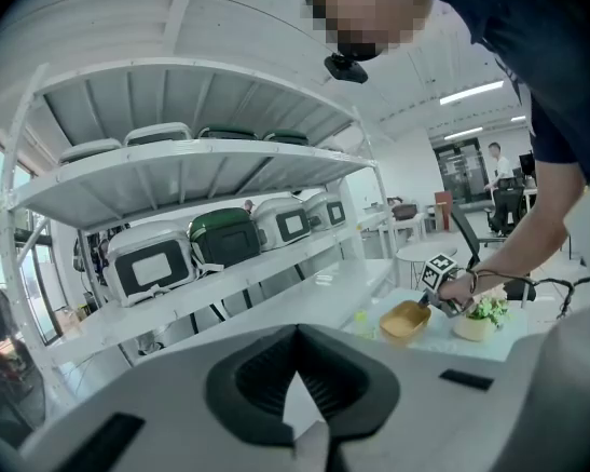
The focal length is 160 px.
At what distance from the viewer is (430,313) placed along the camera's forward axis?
38.6 cm

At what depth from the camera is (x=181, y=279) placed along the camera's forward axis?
19.09 inches

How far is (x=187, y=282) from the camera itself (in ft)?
1.627

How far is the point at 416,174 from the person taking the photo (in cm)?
362.6

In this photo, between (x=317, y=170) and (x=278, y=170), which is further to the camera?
(x=317, y=170)

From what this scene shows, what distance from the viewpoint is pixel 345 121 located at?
1.182 meters

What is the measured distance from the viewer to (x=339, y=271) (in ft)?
4.498

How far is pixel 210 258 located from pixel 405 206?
8.478 ft

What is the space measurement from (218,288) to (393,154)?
5.154m

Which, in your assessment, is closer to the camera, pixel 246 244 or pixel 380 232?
pixel 246 244

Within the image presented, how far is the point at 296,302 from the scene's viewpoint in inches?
38.83

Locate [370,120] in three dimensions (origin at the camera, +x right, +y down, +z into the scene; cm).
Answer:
(156.6, -242.5, 285.7)

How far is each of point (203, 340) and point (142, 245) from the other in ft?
2.057

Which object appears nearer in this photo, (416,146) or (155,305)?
(155,305)

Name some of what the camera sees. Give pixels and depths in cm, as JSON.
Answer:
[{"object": "container", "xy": [405, 320], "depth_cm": 44.4}]

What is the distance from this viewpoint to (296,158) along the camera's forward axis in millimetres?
677

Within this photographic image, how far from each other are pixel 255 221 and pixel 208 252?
275 millimetres

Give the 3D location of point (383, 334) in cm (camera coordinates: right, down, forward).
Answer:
(27.7, 30.4, 42.2)
